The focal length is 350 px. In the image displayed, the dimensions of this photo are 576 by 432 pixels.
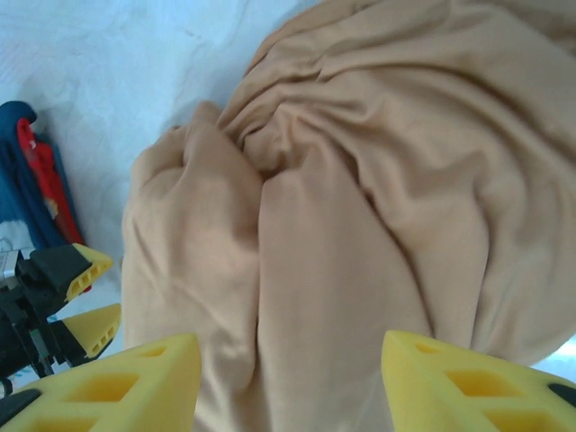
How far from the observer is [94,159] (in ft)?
1.31

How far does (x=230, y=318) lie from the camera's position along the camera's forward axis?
179 mm

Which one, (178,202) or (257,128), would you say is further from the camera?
(257,128)

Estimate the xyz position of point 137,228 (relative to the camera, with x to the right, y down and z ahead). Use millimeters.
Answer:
(-78, 6, 188)

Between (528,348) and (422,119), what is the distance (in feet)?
0.42

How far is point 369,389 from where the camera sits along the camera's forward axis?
0.17m

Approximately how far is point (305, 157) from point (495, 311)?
126 millimetres

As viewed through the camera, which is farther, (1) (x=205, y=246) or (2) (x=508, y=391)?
(1) (x=205, y=246)

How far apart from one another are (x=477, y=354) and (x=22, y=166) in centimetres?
49.6

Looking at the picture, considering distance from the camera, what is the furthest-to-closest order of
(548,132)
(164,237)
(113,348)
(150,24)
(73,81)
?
(113,348) > (73,81) > (150,24) > (164,237) > (548,132)

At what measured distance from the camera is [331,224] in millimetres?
168

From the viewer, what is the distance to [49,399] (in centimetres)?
6.1

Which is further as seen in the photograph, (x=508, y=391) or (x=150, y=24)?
(x=150, y=24)

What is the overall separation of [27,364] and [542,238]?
397mm

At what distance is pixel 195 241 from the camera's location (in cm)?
18.5

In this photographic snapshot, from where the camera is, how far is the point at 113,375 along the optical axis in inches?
2.77

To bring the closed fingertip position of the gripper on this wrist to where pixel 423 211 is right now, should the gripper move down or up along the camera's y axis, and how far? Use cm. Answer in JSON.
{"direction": "up", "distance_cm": 3.8}

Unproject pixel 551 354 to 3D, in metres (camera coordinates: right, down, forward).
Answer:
(0.131, 0.067, 0.171)

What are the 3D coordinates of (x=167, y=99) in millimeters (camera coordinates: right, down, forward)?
(-98, -99, 296)

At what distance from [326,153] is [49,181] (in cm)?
40.7

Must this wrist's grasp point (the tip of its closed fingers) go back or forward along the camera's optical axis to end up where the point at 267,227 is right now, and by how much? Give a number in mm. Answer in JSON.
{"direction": "forward", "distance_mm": 82}

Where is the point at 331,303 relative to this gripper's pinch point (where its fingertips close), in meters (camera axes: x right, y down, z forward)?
(0.021, 0.005, 0.073)

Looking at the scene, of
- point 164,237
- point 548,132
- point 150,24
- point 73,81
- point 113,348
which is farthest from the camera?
point 113,348

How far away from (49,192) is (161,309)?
0.34 m

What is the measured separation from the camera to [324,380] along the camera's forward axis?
0.537 feet

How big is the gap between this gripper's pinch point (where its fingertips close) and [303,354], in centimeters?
7.5

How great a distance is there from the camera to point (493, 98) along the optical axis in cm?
15.2
